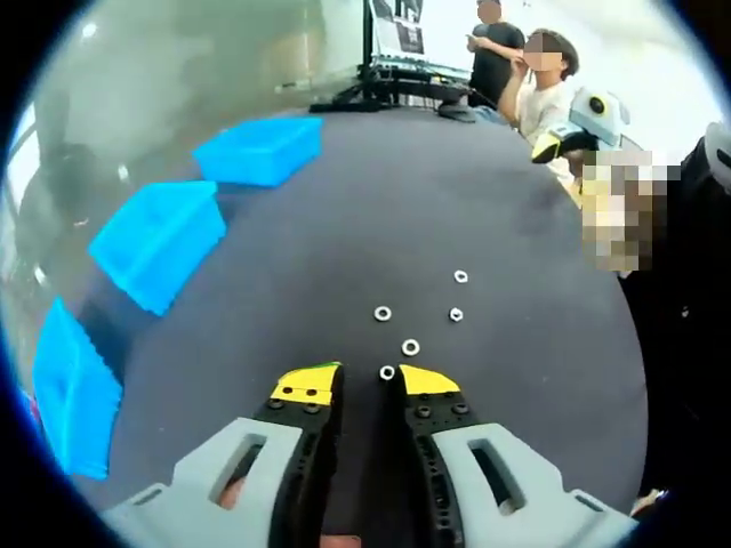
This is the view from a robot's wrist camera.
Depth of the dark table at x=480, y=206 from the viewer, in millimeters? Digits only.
233
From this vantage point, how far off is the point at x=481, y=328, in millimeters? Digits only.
141
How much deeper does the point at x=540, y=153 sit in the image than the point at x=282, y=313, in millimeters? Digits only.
42
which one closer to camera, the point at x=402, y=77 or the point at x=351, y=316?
point at x=351, y=316
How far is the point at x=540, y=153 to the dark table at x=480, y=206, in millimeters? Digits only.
95
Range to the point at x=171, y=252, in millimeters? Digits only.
141
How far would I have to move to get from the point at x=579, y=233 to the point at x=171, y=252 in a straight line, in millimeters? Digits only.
414
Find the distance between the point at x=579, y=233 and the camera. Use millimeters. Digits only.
212
